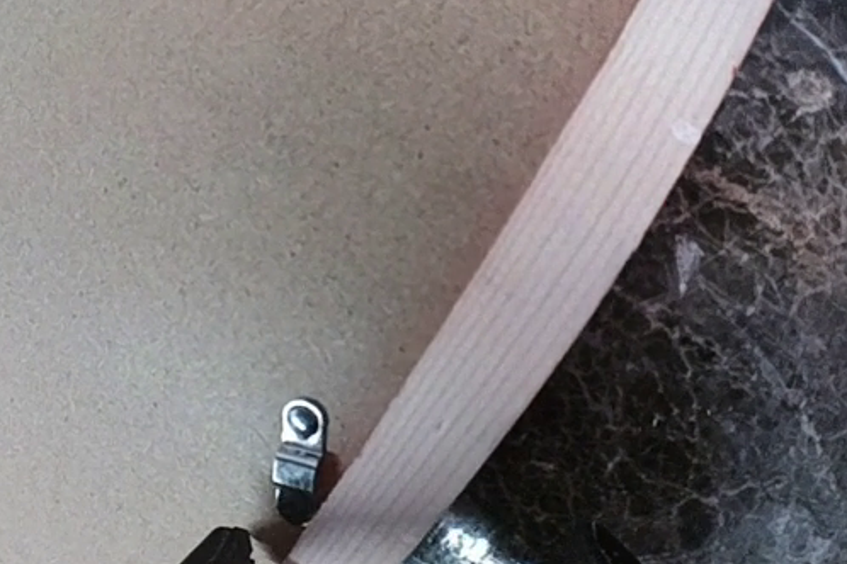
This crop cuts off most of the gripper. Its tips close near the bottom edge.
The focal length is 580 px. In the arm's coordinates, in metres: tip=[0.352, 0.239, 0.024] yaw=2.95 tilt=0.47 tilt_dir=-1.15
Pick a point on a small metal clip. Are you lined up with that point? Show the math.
Small metal clip: at (295, 474)
Spot straight below the gripper: (408, 558)
Error right in the image ≈ -0.024 m
Error up in the image ≈ 0.011 m
Image right, in the arm's axes = (cos(yaw), sin(yaw)) = (cos(2.95), sin(2.95)) = (-0.982, 0.190)
Image up, in the arm's axes = (-sin(yaw), cos(yaw)) = (-0.190, -0.982)
Move = error right * image right + error up * image up = -0.024 * (-0.982, 0.190) + 0.011 * (-0.190, -0.982) = (0.021, -0.015) m
New position = tip + move = (0.352, 0.239) + (0.021, -0.015) = (0.373, 0.224) m
Length of the move = sqrt(0.021^2 + (-0.015)^2) = 0.026 m
Lined up (within 0.02 m)? 0.026 >= 0.02, so no
